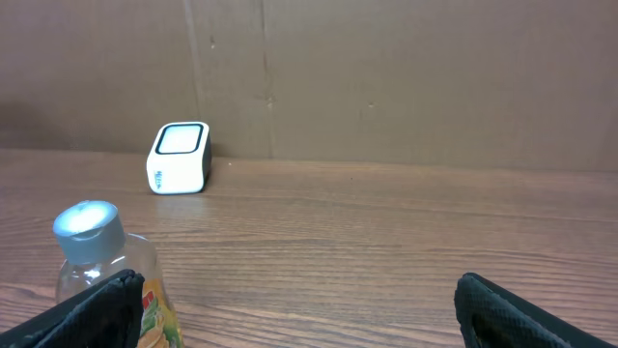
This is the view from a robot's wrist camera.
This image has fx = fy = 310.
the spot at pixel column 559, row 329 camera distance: 6.2 cm
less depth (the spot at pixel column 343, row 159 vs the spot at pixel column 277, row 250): the spot at pixel column 277, row 250
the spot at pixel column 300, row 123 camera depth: 61.8 cm
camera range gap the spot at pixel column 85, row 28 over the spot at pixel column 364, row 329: 31.6 cm
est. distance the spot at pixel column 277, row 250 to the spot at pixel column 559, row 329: 34.6 cm
